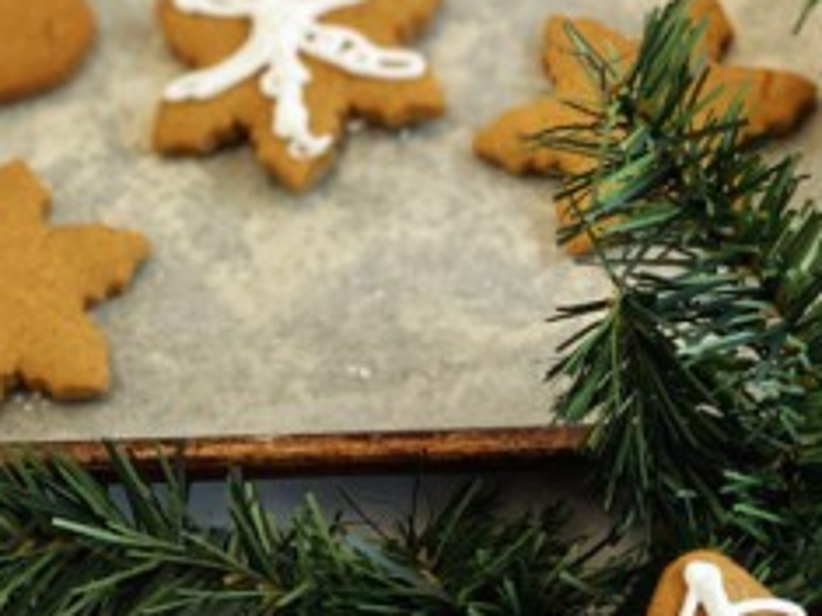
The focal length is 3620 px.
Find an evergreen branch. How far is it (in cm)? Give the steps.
Location: (718, 316)
Edge pixels: (648, 22), (767, 512)
Size in the image = √((767 - 648)² + (512 - 22)²) = 504 px
Physical size ≈ 8.8 cm
Distance from the camera = focal length × physical size / size in the image = 3620 × 8.8 / 504 = 63.2 cm
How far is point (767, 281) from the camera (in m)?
0.630
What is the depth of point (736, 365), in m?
0.632
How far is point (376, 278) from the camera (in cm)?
72.7
